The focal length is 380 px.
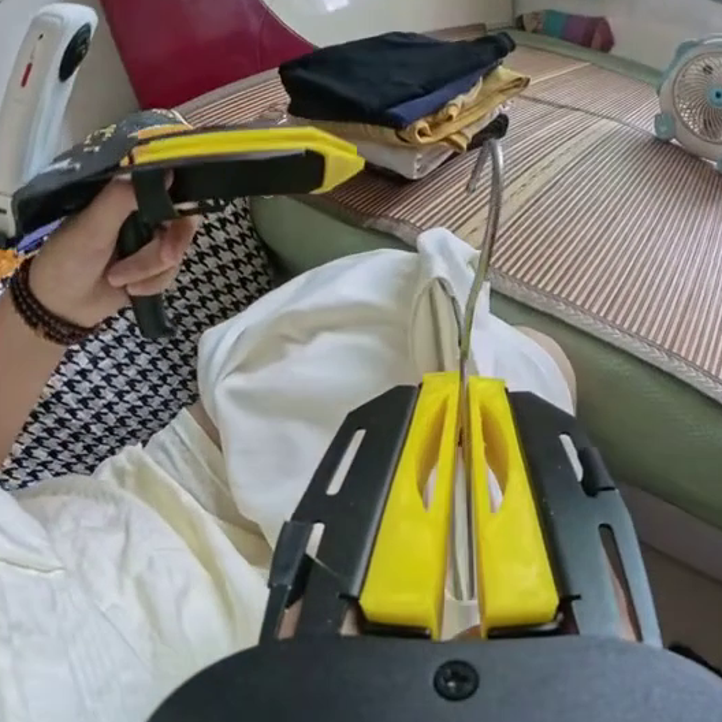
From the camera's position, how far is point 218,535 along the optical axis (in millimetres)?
282

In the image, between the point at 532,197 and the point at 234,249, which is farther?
the point at 234,249

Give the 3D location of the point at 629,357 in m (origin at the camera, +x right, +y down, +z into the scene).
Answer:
(0.311, -0.009, 0.374)

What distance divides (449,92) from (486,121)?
10.7 centimetres

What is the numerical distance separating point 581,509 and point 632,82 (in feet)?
5.529

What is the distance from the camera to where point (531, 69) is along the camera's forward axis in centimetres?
105.2

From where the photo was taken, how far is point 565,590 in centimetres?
5.2

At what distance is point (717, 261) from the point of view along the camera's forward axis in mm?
416

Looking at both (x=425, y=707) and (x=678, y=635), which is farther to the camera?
(x=678, y=635)

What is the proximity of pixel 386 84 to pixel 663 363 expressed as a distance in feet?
1.839

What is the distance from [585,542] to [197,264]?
707mm

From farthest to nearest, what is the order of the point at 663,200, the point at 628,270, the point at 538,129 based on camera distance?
the point at 538,129 → the point at 663,200 → the point at 628,270

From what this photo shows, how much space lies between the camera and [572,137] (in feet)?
2.205

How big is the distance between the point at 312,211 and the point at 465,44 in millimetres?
419

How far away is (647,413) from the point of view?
1.176 feet

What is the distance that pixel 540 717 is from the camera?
0.033 meters

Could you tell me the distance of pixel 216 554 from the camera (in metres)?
0.268

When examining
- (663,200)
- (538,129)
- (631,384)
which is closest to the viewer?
(631,384)

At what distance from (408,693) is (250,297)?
30.00 inches

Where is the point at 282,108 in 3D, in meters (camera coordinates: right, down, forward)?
(-0.252, -0.679, 0.944)

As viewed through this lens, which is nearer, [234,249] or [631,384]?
[631,384]

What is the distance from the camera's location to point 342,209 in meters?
0.629

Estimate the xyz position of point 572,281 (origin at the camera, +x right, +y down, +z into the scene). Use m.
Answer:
(0.273, -0.112, 0.448)
